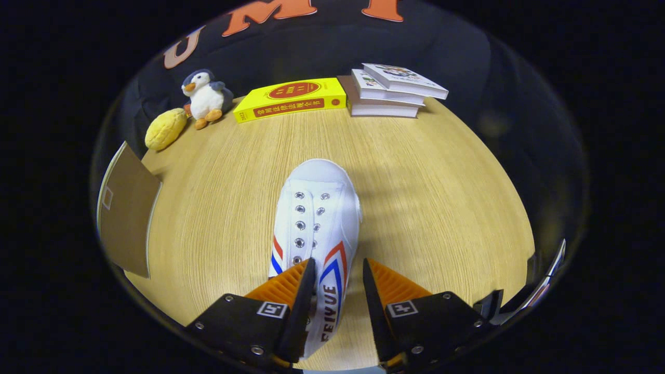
For this photo, is the matt white canvas shoe seen at 318,217 or the smooth wood-grain counter seen at 425,198 closer to the camera?
The matt white canvas shoe.

Okay, the surface at 300,239 versus the surface at 419,89: which one's closer to the camera?
The surface at 300,239.

What's the range from the camera to the surface at 236,179 (cm)? No need to be exact. Don't use digits.
Twenty-three centimetres.

Depth of the surface at 445,216 from the viewer (cm)? No need to be exact. Don't use digits.
Nineteen centimetres.

Need the farther of the surface at 242,152 and the surface at 445,112 from the camera.
The surface at 445,112.

How far away from the viewer does the surface at 480,180 sit (cm)? No need to be exact. Don't use digits.
Twenty-three centimetres.

Report the point-to-point distance between the smooth wood-grain counter seen at 425,198 and the matt white canvas shoe seen at 318,217. [cm] No need to be exact. Don't use digits.
Fifteen centimetres.

